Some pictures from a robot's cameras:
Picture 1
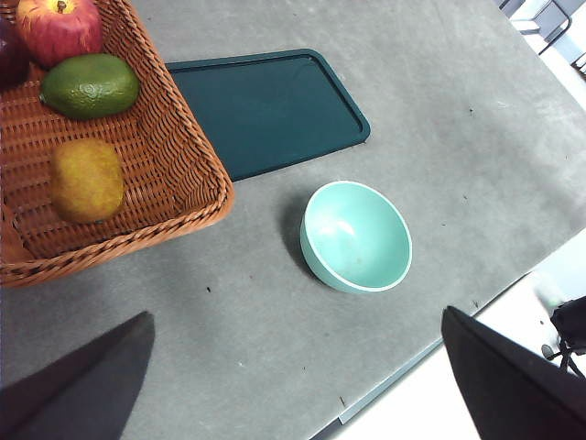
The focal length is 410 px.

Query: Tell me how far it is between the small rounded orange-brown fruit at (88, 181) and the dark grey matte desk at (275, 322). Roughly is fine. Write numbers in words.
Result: Twenty centimetres.
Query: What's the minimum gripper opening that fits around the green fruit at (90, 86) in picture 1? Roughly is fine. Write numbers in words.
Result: Six centimetres.
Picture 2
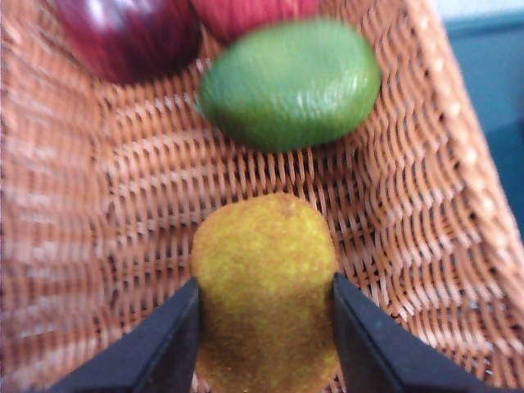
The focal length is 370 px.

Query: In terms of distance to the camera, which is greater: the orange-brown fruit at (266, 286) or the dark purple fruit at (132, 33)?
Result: The dark purple fruit.
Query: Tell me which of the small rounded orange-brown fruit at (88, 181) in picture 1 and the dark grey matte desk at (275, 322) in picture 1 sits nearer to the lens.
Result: The small rounded orange-brown fruit.
